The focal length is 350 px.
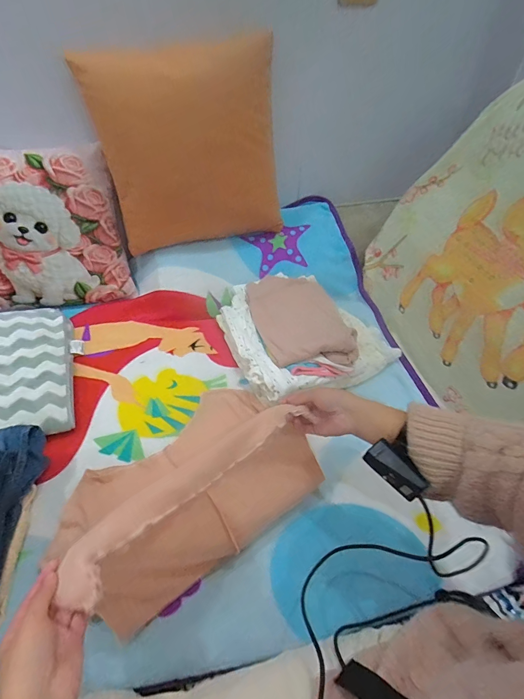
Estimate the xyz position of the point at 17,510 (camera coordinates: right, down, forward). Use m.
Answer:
(-0.370, 0.243, 0.522)

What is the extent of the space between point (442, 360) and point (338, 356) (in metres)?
0.212

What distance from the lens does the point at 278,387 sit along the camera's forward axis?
2.199 feet

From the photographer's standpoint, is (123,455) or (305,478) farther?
(123,455)

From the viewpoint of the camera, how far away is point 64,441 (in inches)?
25.71

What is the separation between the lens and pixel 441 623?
0.407 m

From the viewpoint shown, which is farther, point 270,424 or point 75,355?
point 75,355

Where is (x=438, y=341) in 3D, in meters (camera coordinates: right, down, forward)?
(0.368, -0.018, 0.721)

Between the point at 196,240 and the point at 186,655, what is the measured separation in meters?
0.813

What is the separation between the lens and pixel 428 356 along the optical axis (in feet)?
2.457

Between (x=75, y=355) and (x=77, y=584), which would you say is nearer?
(x=77, y=584)

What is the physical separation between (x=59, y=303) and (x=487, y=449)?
93.0 centimetres

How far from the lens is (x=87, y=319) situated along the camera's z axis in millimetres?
876

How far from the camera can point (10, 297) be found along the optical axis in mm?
836

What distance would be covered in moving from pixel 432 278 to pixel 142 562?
0.719 m

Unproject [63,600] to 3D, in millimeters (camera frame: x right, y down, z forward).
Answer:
(-194, 244, 337)

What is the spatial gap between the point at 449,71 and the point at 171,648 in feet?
4.829

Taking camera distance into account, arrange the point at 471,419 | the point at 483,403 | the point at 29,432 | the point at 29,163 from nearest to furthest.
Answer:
the point at 471,419, the point at 29,432, the point at 483,403, the point at 29,163

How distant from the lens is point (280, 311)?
811 mm

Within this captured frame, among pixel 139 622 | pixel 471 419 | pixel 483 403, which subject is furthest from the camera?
pixel 483 403

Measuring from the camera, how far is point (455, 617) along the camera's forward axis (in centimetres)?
41.2

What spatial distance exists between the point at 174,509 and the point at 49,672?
177mm

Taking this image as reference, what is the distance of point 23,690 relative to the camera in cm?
26.3
